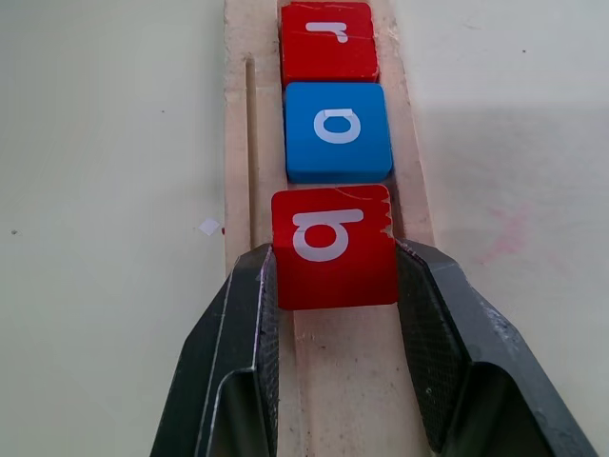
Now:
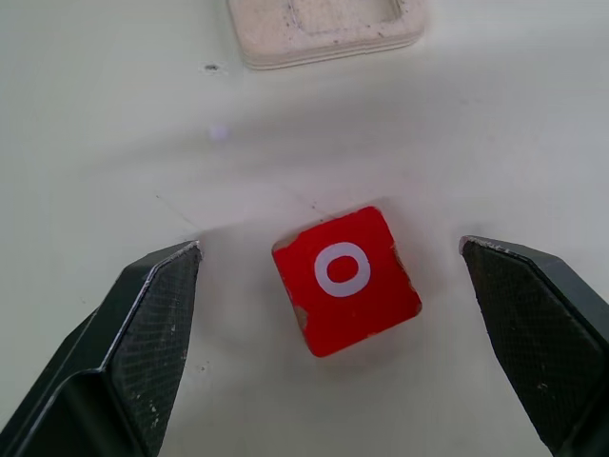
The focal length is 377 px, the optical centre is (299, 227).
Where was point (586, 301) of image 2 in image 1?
on the gripper
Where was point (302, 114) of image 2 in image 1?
out of view
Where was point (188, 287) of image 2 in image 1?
on the gripper
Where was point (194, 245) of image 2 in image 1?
moved
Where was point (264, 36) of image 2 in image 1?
out of view
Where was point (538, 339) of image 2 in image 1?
on the gripper
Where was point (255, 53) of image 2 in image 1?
out of view
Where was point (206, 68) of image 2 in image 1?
out of view
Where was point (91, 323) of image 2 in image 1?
on the gripper
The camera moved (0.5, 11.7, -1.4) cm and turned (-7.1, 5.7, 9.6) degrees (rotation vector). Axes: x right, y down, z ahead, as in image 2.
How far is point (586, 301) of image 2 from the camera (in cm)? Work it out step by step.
Same point in image 1: it moves with the camera, so can't triangulate
Depth by eye ≈ 6.4 cm
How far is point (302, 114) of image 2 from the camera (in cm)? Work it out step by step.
Same point in image 1: out of view, so can't triangulate
Depth by eye ≈ 11.0 cm
